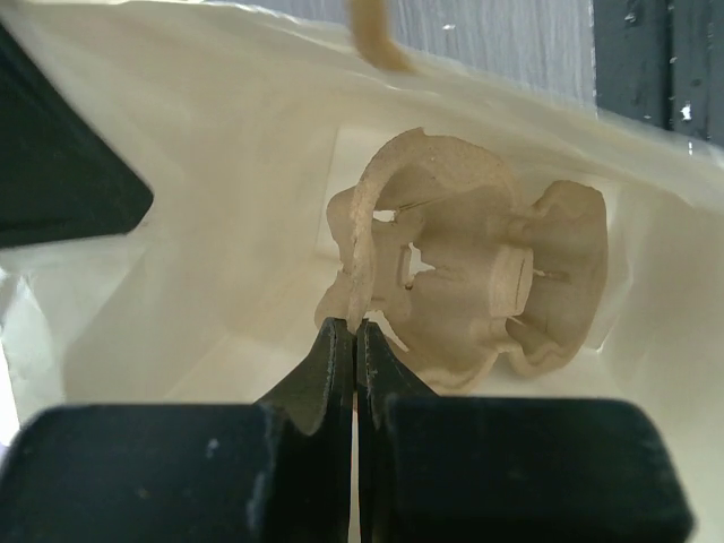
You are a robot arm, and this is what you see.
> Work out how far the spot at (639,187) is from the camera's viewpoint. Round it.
13 in
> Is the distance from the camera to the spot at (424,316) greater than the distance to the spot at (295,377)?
Yes
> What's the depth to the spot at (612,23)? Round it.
12 in
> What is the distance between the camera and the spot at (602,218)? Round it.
9 in
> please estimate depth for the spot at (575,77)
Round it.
12 in
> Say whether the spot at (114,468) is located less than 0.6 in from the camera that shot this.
No
